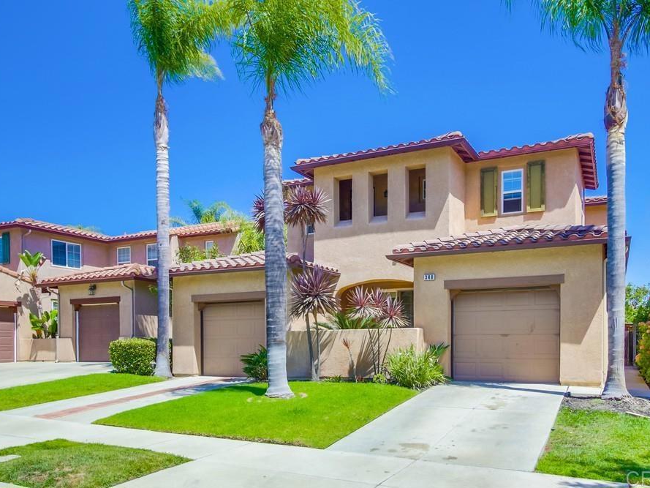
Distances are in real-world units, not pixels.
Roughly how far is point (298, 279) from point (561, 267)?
6.53 m

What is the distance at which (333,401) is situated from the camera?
40.1 ft

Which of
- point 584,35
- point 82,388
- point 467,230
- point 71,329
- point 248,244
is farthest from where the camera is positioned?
point 248,244

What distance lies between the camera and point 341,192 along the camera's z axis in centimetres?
2056

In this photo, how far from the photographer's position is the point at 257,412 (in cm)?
1157

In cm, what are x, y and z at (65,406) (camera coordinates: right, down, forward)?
(-611, 382, 1375)

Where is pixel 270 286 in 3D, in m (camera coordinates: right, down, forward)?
(-1.24, 0.96, 13.18)

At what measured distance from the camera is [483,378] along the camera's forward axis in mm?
15053

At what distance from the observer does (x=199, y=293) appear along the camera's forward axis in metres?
18.7

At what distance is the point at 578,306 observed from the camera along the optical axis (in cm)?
1379

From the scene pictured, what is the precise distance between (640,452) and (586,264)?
6453 millimetres

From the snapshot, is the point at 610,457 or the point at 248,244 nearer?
the point at 610,457

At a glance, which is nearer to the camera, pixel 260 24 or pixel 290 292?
pixel 260 24

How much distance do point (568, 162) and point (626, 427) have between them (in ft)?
34.4

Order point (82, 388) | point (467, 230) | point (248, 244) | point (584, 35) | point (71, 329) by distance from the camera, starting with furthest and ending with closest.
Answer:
point (248, 244)
point (71, 329)
point (467, 230)
point (82, 388)
point (584, 35)

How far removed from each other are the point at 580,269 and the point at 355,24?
26.0 feet

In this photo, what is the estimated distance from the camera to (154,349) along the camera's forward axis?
62.0 feet

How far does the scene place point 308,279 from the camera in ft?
49.0

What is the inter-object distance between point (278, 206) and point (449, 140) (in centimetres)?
675

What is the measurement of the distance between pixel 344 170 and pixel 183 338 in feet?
25.0

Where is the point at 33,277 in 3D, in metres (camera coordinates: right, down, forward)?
(-13.87, 1.60, 27.79)

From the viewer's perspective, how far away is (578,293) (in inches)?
544

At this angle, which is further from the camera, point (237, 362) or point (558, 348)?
point (237, 362)
